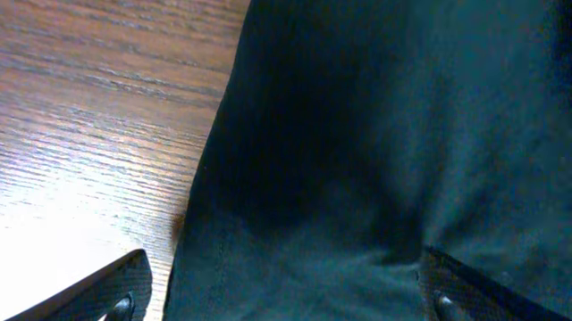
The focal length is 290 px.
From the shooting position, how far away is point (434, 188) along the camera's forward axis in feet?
0.33

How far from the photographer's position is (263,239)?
0.10 m

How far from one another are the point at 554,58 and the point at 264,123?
9.4cm

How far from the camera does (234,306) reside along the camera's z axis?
108 millimetres

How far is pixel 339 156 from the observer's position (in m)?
0.10

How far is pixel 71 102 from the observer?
92 millimetres

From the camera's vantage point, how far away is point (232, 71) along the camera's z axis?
91mm

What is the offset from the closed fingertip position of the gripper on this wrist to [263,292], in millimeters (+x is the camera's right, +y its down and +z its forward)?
(-8, 15, 12)

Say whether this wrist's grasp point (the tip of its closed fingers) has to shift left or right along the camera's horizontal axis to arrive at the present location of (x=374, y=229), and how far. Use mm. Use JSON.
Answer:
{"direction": "right", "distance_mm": 32}

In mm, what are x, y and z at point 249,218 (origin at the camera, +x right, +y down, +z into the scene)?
(-13, 20, 101)

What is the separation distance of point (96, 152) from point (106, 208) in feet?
0.07

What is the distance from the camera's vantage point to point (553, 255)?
0.344 feet

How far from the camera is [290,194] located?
10.0cm

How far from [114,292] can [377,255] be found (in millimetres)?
83

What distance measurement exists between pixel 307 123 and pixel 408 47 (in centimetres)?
3.9

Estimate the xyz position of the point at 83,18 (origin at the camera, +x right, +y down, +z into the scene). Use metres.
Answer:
(-0.061, -0.043, 0.086)

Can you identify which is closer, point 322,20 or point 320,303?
point 322,20

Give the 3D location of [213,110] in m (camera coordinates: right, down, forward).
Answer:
(-0.024, -0.017, 0.094)

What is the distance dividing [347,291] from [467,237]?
47 mm

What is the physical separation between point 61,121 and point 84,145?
0.033 ft

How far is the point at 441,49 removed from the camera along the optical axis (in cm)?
9.0

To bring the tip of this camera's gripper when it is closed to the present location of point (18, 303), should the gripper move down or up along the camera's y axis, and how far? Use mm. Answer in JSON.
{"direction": "down", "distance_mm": 21}

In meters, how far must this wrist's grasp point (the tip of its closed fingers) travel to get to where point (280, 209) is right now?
0.02
